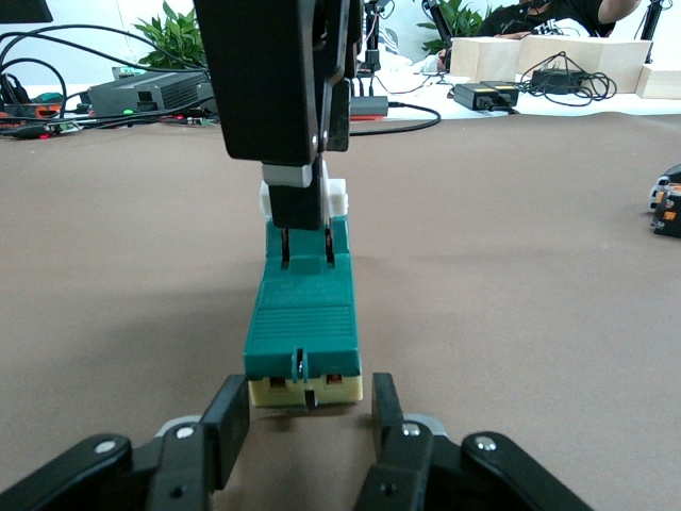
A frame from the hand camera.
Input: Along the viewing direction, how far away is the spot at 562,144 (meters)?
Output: ~0.485m.
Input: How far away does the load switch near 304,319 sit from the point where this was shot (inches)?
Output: ~6.5in.
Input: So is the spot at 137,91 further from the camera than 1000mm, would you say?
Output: No.
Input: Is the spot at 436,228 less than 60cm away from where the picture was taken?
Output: Yes.
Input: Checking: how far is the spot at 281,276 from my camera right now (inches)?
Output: ~7.6in.
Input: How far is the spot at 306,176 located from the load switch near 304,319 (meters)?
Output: ~0.057m.
